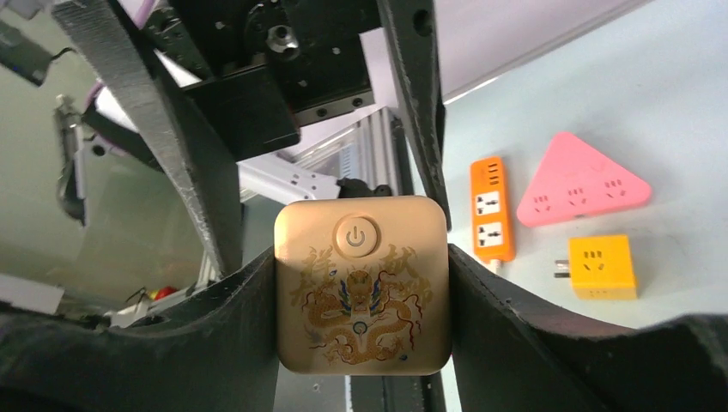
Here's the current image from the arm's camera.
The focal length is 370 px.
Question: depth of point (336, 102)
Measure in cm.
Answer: 19.6 cm

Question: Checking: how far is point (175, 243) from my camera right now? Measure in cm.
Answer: 202.9 cm

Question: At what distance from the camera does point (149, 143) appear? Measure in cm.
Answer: 14.7 cm

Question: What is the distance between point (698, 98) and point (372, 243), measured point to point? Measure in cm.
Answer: 56.9 cm

